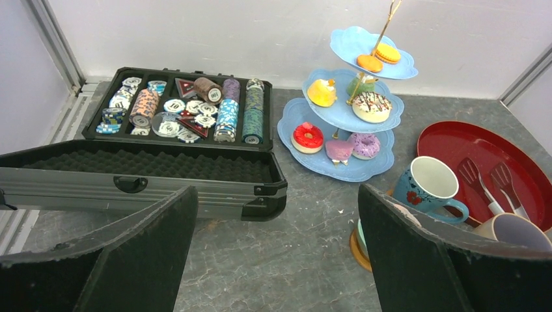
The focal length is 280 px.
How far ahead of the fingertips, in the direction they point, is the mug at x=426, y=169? 20.7 cm.
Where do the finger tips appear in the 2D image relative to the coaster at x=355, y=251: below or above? Above.
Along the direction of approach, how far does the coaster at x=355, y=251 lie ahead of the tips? 9.4 cm.
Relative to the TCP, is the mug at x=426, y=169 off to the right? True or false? True.
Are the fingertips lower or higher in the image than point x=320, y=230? Higher.
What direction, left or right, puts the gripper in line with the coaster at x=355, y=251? Right.
